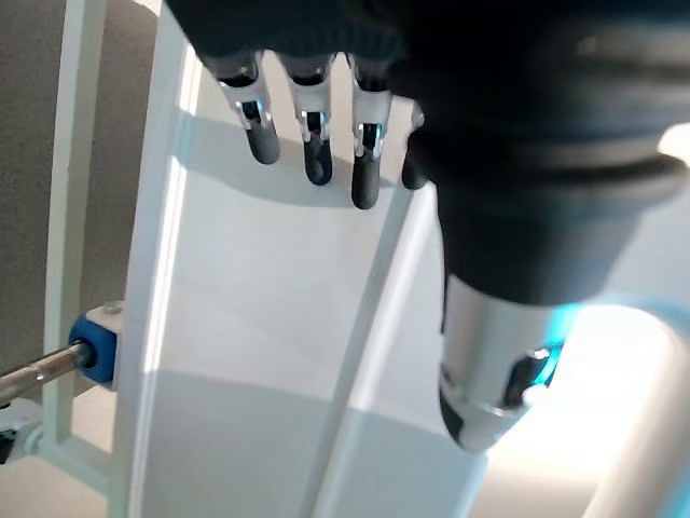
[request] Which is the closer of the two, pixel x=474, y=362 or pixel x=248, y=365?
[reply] Pixel x=474, y=362.
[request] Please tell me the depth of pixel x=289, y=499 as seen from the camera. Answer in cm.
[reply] About 18.3cm.
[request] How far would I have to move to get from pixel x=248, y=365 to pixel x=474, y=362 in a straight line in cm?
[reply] About 13.9cm.
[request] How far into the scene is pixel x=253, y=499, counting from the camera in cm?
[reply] About 18.9cm.
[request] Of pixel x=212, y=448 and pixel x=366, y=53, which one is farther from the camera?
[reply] Pixel x=212, y=448.
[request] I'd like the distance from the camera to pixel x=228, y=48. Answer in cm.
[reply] About 7.4cm.
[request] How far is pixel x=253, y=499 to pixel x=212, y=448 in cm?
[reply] About 3.6cm.
